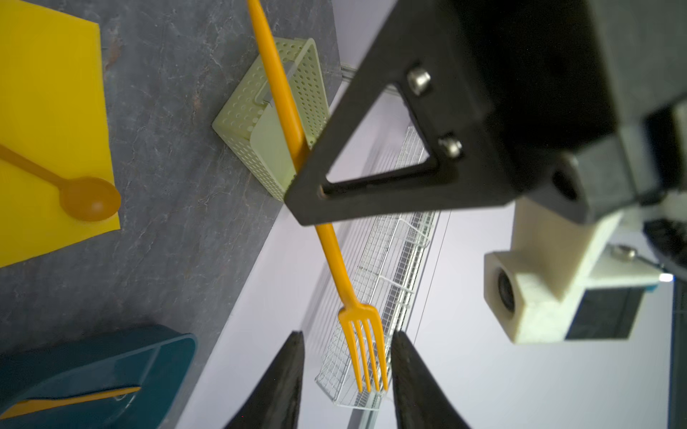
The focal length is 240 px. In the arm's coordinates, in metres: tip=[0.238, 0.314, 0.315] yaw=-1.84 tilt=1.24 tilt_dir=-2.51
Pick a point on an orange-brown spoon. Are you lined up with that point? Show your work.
Orange-brown spoon: at (89, 197)
Spot straight below the gripper: left of the image
Offset right in the image ≈ 0.010 m
Offset up in the image ≈ -0.104 m
Image right, in the arm's axes = (cos(yaw), sin(yaw)) = (cos(-1.84), sin(-1.84)) = (-0.266, -0.964)
Image up, in the arm's axes = (-sin(yaw), cos(yaw)) = (0.964, -0.266)
Move = offset right × image right + offset up × image up = 0.010 × (-0.266, -0.964) + (-0.104) × (0.964, -0.266) = (-0.103, 0.018) m
New position = tip + move = (0.238, 0.314) + (-0.103, 0.018) = (0.135, 0.332) m
Length of the move = √((-0.103)² + 0.018²) = 0.105 m
Lined up (within 0.02 m)? 0.105 ≥ 0.02, so no
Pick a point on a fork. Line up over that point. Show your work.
Fork: at (356, 315)
Spot straight below the gripper: left of the image
Offset right in the image ≈ 0.014 m
Offset up in the image ≈ -0.033 m
Image right, in the arm's axes = (cos(yaw), sin(yaw)) = (cos(-1.84), sin(-1.84)) = (-0.266, -0.964)
Image up, in the arm's axes = (-sin(yaw), cos(yaw)) = (0.964, -0.266)
Move = offset right × image right + offset up × image up = 0.014 × (-0.266, -0.964) + (-0.033) × (0.964, -0.266) = (-0.036, -0.005) m
New position = tip + move = (0.238, 0.314) + (-0.036, -0.005) = (0.202, 0.309) m
Length of the move = √((-0.036)² + (-0.005)²) = 0.036 m
Lined up before the move (within 0.02 m)? 0.036 ≥ 0.02, so no
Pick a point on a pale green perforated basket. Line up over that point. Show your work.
Pale green perforated basket: at (247, 126)
Spot straight below the gripper: left of the image
Offset right in the image ≈ 0.183 m
Offset up in the image ≈ -0.153 m
Image right, in the arm's axes = (cos(yaw), sin(yaw)) = (cos(-1.84), sin(-1.84)) = (-0.266, -0.964)
Image up, in the arm's axes = (-sin(yaw), cos(yaw)) = (0.964, -0.266)
Move = offset right × image right + offset up × image up = 0.183 × (-0.266, -0.964) + (-0.153) × (0.964, -0.266) = (-0.196, -0.136) m
New position = tip + move = (0.238, 0.314) + (-0.196, -0.136) = (0.042, 0.178) m
Length of the move = √((-0.196)² + (-0.136)²) = 0.239 m
Lined up before the move (within 0.02 m)? 0.239 ≥ 0.02, so no
